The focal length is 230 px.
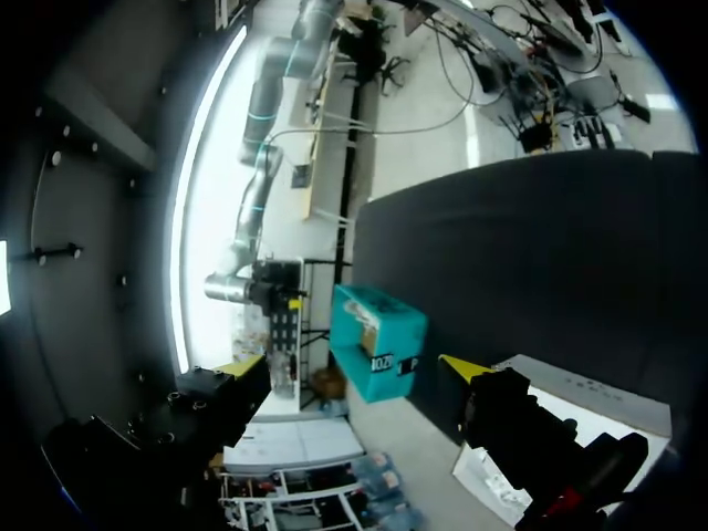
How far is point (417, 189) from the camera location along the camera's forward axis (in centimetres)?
70.6

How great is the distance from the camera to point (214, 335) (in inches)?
118.89

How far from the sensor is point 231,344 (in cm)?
312.5

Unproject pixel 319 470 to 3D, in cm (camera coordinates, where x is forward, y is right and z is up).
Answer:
(210.9, -45.3, -248.1)

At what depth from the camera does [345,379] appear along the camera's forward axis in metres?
3.35

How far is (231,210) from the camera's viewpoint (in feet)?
9.42

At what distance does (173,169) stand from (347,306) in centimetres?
315.0

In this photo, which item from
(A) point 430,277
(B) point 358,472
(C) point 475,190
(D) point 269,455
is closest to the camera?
(C) point 475,190

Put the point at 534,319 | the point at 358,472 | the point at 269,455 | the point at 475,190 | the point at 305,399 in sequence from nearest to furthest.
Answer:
1. the point at 534,319
2. the point at 475,190
3. the point at 358,472
4. the point at 269,455
5. the point at 305,399

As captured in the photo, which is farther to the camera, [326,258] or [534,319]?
[326,258]

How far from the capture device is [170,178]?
2.22 m

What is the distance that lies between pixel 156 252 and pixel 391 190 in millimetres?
3123

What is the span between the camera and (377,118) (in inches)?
106.90

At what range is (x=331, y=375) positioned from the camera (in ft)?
11.40

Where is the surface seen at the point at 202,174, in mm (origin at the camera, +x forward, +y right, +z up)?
(2626, -2195, 1414)

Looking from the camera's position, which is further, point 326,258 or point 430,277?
point 326,258

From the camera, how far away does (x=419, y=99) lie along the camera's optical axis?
73.05 inches

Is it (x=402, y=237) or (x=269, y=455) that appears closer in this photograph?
(x=402, y=237)

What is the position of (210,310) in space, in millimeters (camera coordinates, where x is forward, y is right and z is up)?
(2954, -2141, -563)

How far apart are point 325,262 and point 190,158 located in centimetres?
251.1

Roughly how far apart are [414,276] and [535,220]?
42.1 centimetres

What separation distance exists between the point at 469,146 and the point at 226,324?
365.8 centimetres

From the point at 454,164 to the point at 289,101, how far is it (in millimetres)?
2951
